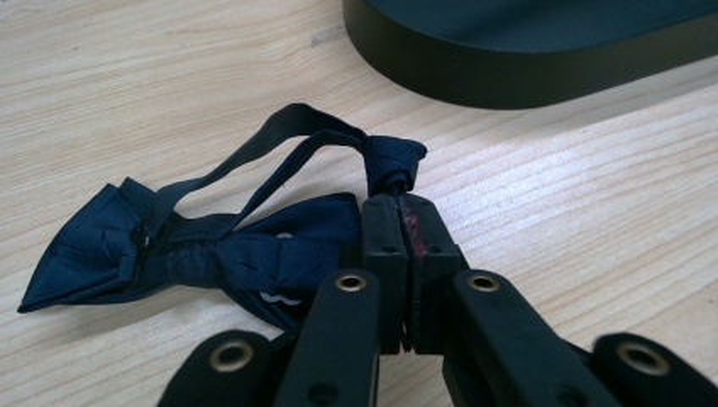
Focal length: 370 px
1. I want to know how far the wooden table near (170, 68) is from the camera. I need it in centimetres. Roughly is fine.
18 centimetres.
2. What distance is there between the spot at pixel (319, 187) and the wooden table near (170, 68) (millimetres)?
108 millimetres.
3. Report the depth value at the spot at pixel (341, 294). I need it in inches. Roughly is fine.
3 inches.
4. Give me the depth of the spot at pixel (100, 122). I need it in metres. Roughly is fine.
0.17 metres.
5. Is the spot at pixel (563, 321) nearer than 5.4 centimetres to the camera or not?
No.
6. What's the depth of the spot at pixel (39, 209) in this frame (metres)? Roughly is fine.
0.15 metres.
